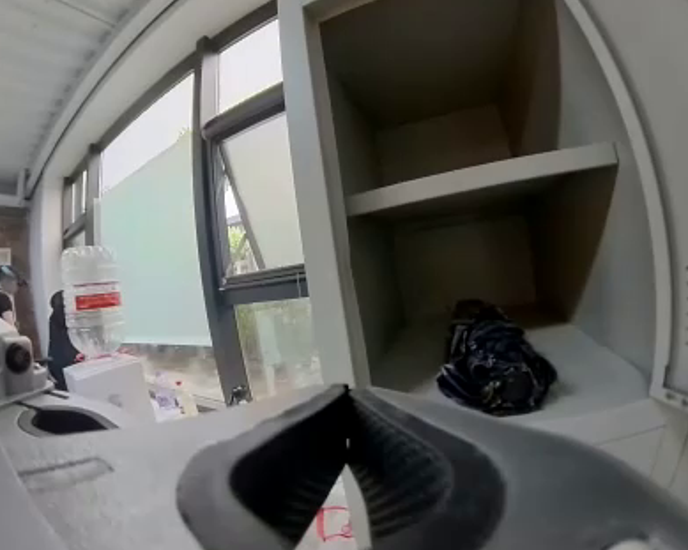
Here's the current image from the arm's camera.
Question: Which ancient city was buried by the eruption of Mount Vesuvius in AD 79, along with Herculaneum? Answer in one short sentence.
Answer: The Roman city of Pompeii was buried by the eruption.

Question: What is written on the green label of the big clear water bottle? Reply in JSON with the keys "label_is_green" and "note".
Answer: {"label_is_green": false, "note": "The label on the bottle is red, not green, and its text is too blurry to read."}

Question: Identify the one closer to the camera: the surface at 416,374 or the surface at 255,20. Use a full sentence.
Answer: In the depth comparison of the surface at 416,374 and the surface at 255,20, the closer one is the surface at 416,374.

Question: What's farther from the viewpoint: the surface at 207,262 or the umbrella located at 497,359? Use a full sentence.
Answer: Of the pair the surface at 207,262 and the umbrella located at 497,359, the one farther out is the surface at 207,262.

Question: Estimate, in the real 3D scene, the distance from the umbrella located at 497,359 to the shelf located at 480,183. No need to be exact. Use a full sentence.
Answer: From the umbrella located at 497,359 to the shelf located at 480,183 it is 0.15m.

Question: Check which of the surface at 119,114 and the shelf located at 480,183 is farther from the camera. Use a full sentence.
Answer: Depth comparison of the surface at 119,114 and the shelf located at 480,183: the farther is the surface at 119,114.

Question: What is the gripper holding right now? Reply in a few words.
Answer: Nothing; it looks empty.

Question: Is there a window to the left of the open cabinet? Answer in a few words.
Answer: Yes, there is.

